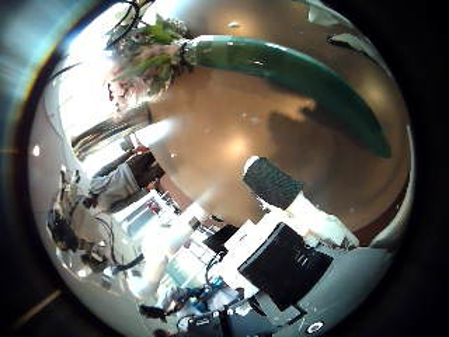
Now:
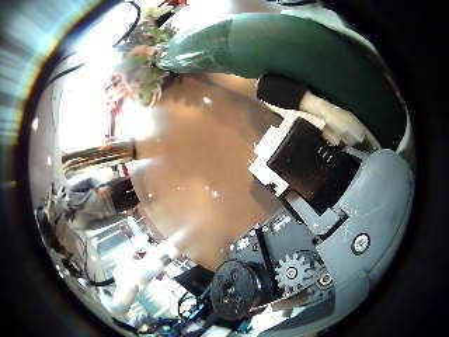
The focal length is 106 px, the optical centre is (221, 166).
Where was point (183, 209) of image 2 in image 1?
[212, 157]
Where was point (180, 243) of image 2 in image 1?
[209, 202]
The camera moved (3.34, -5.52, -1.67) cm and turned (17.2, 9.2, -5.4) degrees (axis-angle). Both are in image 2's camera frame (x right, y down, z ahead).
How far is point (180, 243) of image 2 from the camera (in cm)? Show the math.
Same point in image 1: (209, 202)
Lens distortion: too large to triangulate
Estimated depth ≈ 29.1 cm
